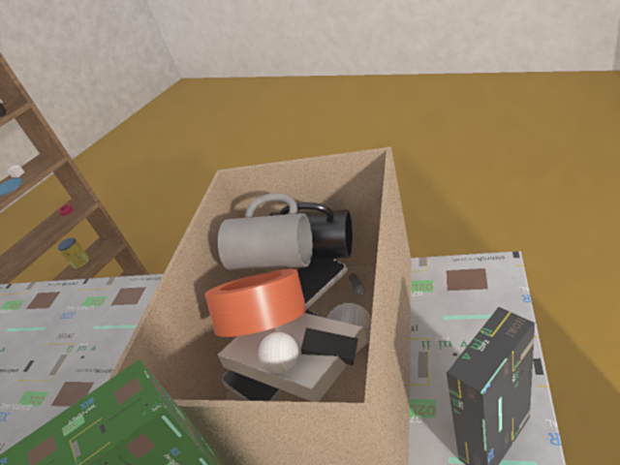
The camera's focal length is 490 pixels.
Prompt: which is deeper the ball at pixel (278, 353) or the box at pixel (492, 388)
Response: the ball

Prompt: What depth would a depth sensor at the camera report for the block at pixel (329, 345) (cm)?
Response: roughly 53.1 centimeters

Prompt: What depth would a depth sensor at the camera report for the surface at (74, 427) (cm)?
Response: roughly 34.6 centimeters

Prompt: Please tell me the depth of the surface at (511, 13) as seen from the camera. I need it in cm.
Response: roughly 252.3 centimeters

Prompt: Between the surface at (134, 201) and the surface at (324, 434), what's closest to the camera?
Response: the surface at (324, 434)

Prompt: What's the distance to the surface at (77, 261) from the camera position (cm)?
Response: roughly 193.7 centimeters

Prompt: I need the actual distance from the ball at pixel (278, 353) to the box at pixel (492, 388), not the on-screen one. I need it in cm.
Response: roughly 20.6 centimeters

Prompt: Depth comparison between the surface at (408, 290) and the surface at (27, 370): which is farther?
Response: the surface at (27, 370)

